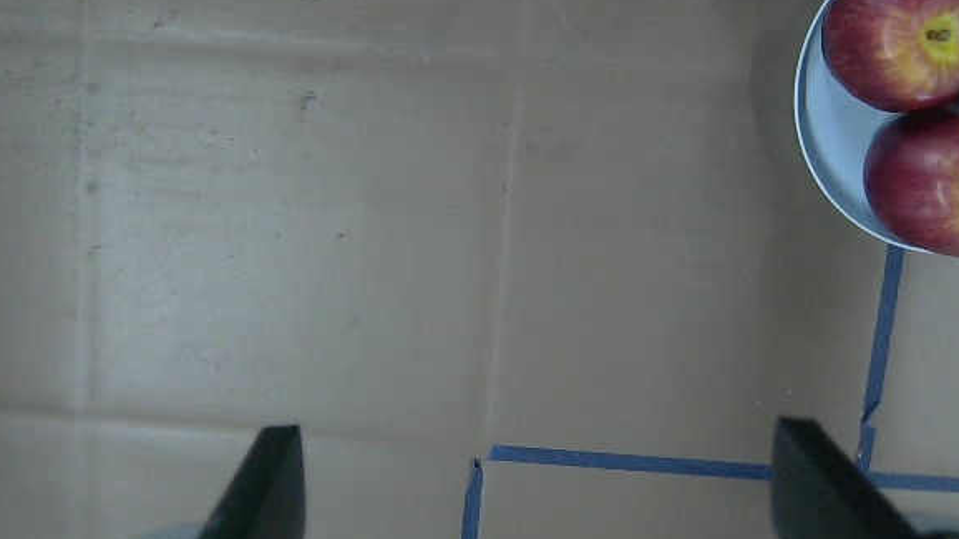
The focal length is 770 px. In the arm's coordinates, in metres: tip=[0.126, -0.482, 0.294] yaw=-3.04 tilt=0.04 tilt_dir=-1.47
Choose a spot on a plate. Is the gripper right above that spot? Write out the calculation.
Plate: pixel (835, 121)
Where the gripper would land: (501, 233)
Error right in the picture ≈ 0.189 m
Error up in the picture ≈ 0.060 m
Picture right, in the arm's axes = (cos(yaw), sin(yaw)) = (cos(-3.04), sin(-3.04)) = (-0.995, -0.101)
Picture up, in the arm's axes = (-sin(yaw), cos(yaw)) = (0.101, -0.995)
Move = error right * picture right + error up * picture up = 0.189 * (-0.995, -0.101) + 0.060 * (0.101, -0.995) = (-0.182, -0.079) m
Target = tip + move = (0.126, -0.482) + (-0.182, -0.079) = (-0.056, -0.561) m
Length of the move = sqrt((-0.182)^2 + (-0.079)^2) = 0.198 m
Lined up (within 0.02 m)? 0.198 >= 0.02, so no
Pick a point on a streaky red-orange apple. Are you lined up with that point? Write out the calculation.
Streaky red-orange apple: pixel (913, 25)
Where the gripper would land: (501, 233)
Error right in the picture ≈ 0.197 m
Error up in the picture ≈ 0.106 m
Picture right, in the arm's axes = (cos(yaw), sin(yaw)) = (cos(-3.04), sin(-3.04)) = (-0.995, -0.101)
Picture up, in the arm's axes = (-sin(yaw), cos(yaw)) = (0.101, -0.995)
Move = error right * picture right + error up * picture up = 0.197 * (-0.995, -0.101) + 0.106 * (0.101, -0.995) = (-0.185, -0.125) m
Target = tip + move = (0.126, -0.482) + (-0.185, -0.125) = (-0.059, -0.607) m
Length of the move = sqrt((-0.185)^2 + (-0.125)^2) = 0.223 m
Lined up (within 0.02 m)? 0.223 >= 0.02, so no
